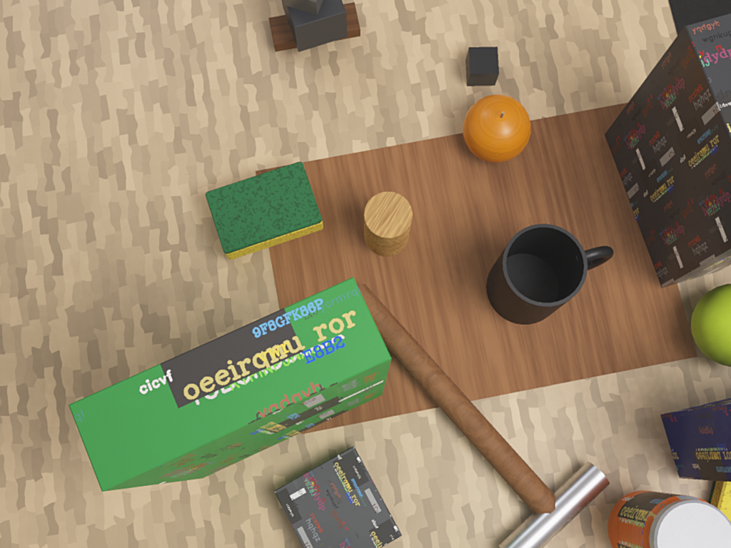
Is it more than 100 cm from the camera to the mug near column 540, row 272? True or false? false
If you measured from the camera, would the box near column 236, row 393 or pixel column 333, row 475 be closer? the box near column 236, row 393
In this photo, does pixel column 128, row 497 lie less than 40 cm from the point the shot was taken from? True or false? false
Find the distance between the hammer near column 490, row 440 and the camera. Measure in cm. around 76.6 cm
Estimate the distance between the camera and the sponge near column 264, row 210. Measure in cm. around 80.3 cm
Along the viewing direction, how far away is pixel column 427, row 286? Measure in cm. around 82.1 cm
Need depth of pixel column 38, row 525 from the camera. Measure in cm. around 77.7 cm
